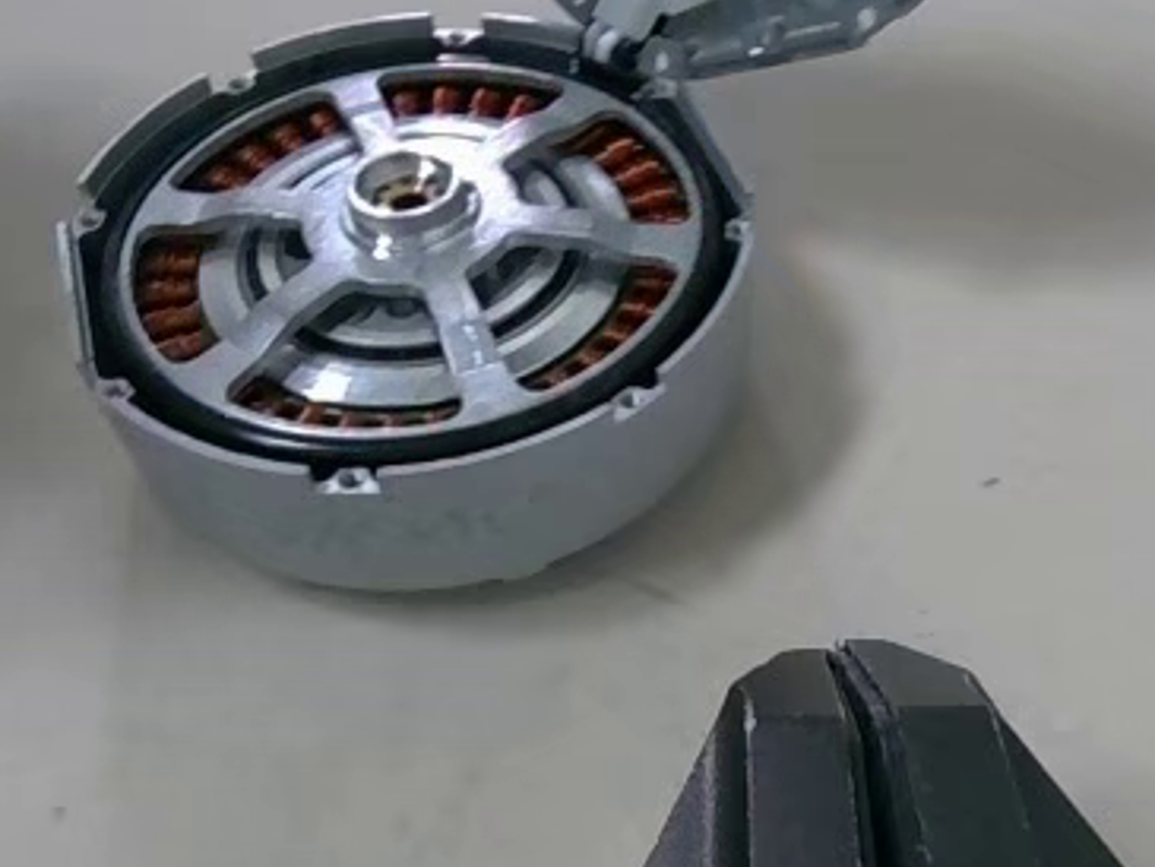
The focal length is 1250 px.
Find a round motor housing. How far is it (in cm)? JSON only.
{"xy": [406, 283], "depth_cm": 14.9}
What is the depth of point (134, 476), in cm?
16.4
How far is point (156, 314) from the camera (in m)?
0.150
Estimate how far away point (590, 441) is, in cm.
14.0
